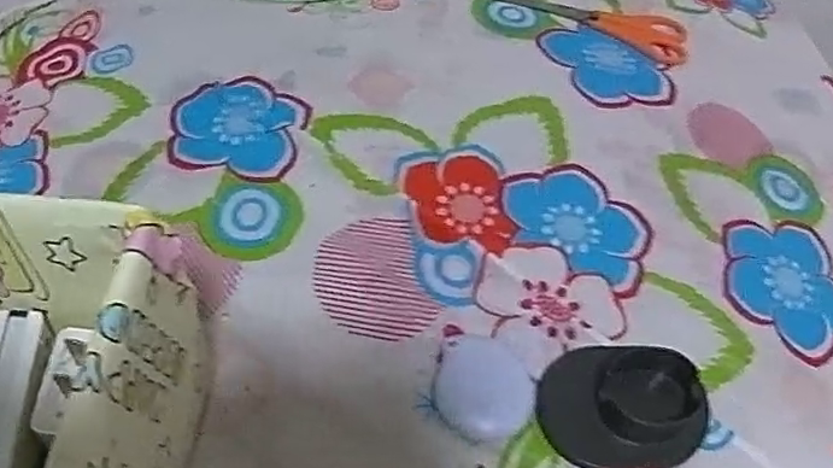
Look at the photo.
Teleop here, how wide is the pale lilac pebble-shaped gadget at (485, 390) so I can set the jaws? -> 1.6 inches.
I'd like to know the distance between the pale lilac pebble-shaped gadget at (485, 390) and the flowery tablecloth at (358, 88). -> 7.5 inches.
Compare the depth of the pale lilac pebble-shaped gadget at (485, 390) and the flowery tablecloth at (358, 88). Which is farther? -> The flowery tablecloth.
